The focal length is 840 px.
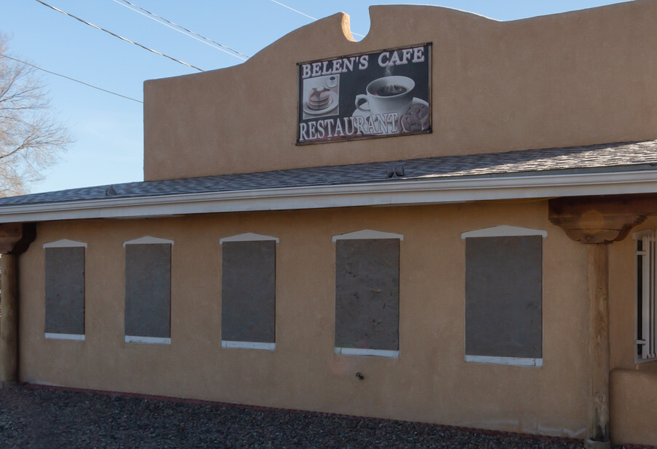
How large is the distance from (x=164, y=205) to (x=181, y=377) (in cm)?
258

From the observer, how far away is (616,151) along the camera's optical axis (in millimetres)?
8771

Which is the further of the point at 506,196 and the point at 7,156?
the point at 7,156

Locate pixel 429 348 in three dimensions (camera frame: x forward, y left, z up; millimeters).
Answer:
(9651, -1190, -1438)

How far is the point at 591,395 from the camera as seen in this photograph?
8164 millimetres

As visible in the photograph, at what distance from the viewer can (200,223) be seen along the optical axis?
12.0m

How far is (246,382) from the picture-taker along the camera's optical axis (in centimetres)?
1142

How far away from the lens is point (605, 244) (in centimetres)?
815

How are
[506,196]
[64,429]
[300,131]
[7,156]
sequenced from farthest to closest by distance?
[7,156], [300,131], [64,429], [506,196]

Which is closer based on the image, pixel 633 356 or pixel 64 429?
pixel 633 356

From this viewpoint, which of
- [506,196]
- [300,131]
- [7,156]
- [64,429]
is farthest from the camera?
[7,156]

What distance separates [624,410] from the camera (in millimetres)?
8122

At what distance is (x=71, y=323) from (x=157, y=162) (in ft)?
9.98

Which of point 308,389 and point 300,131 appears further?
point 300,131

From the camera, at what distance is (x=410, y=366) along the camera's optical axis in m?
9.81

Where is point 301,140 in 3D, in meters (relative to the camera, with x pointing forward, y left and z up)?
(12.84, 0.36, 1.26)

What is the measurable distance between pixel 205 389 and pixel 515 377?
4.74 m

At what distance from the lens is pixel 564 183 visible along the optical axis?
773 centimetres

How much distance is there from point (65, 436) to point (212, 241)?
3.15 m

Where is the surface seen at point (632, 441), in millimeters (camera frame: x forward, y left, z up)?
(8067, -3066, -2191)

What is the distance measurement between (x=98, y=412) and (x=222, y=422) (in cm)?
193

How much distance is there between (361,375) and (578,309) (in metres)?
2.97

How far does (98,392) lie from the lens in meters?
13.1
